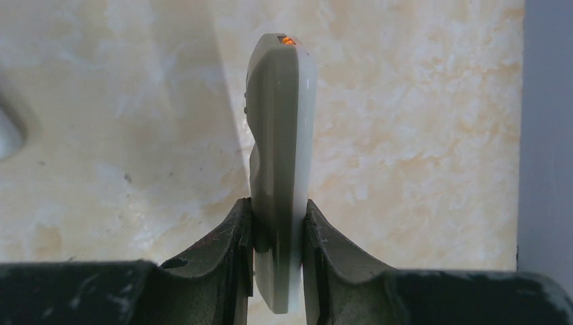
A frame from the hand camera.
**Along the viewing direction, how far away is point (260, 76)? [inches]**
About 3.6 inches.

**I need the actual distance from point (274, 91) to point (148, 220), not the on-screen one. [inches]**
About 5.8 inches.

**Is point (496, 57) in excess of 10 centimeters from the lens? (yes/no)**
Yes.

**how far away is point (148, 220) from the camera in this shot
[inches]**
About 7.5 inches.

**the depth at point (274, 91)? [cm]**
About 8.9 centimeters.

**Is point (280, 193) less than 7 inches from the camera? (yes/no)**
Yes.

